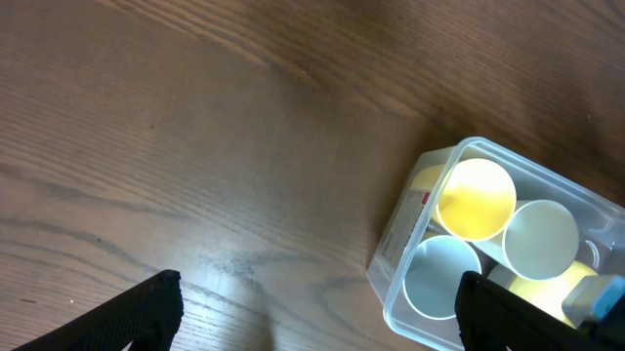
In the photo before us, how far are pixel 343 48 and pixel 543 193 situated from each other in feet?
0.857

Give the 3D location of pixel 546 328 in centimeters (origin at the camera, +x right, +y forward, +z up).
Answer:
(4.5, 6.1, -3.0)

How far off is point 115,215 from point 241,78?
0.196 meters

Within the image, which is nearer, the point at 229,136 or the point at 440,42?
the point at 229,136

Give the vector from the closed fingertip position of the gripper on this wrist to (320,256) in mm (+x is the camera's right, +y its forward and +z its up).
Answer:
(7, 265, -58)

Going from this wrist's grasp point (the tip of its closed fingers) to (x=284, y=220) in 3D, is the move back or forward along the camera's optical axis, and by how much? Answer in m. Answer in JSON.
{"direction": "forward", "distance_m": 0.257}

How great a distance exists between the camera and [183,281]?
1.116 ft

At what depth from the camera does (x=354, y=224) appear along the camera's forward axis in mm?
364

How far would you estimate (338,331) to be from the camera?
366mm

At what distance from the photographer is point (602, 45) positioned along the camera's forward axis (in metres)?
0.397

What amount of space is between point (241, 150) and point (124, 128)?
4.77 inches

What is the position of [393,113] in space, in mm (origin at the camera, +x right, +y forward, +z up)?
(89, 365, 72)

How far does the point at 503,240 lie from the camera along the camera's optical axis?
29.4 cm

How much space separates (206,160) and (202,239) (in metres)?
0.085

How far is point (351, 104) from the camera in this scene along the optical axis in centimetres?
35.7

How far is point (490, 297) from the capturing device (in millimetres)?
76

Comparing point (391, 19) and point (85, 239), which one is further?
point (391, 19)

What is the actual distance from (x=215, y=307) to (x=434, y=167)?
0.275 m

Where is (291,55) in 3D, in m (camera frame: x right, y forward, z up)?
(-0.026, 0.346, 0.132)

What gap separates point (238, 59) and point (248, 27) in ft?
0.119

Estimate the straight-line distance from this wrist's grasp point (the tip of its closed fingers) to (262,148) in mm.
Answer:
265

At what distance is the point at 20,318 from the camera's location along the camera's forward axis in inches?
12.58

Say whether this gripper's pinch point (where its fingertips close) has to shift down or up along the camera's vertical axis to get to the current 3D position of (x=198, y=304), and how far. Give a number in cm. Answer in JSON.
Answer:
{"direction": "down", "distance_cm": 10.7}

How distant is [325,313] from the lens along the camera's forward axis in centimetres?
36.3

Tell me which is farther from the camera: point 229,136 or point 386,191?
point 386,191
